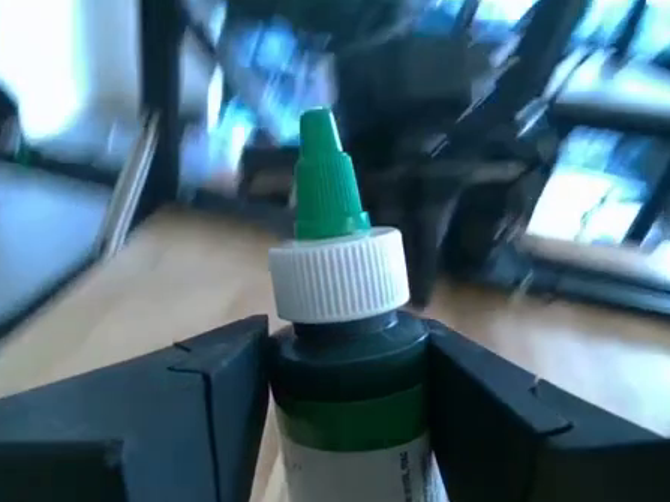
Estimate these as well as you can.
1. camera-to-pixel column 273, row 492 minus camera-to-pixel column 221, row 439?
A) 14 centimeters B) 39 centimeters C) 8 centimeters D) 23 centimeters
D
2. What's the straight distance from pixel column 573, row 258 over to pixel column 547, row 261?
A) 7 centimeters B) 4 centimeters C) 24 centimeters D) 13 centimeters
B
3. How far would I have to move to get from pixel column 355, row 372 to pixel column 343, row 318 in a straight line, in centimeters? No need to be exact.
1 centimeter
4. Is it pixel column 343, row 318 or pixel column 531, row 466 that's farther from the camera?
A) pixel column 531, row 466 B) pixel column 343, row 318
B
